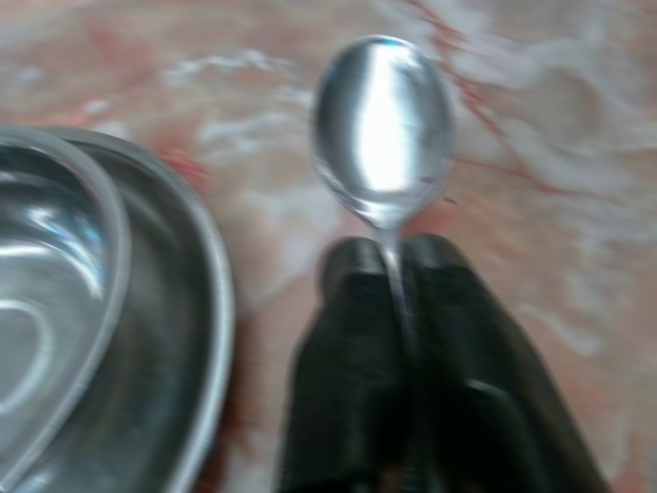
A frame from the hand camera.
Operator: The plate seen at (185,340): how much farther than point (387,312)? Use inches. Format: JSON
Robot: {"value_in": 2.5}
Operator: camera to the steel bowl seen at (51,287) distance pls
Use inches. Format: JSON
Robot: {"value_in": 6.1}
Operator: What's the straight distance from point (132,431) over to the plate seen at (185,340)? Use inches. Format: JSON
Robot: {"value_in": 1.2}
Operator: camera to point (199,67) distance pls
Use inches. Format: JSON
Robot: {"value_in": 9.8}
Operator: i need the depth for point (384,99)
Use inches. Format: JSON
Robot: {"value_in": 4.6}
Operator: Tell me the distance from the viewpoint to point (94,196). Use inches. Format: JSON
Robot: {"value_in": 5.0}
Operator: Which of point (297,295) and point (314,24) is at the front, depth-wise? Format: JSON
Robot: {"value": "point (297,295)"}
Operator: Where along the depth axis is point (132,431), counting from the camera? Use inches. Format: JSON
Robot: {"value_in": 4.8}
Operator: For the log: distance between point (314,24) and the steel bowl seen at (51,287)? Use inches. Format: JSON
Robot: {"value_in": 8.6}
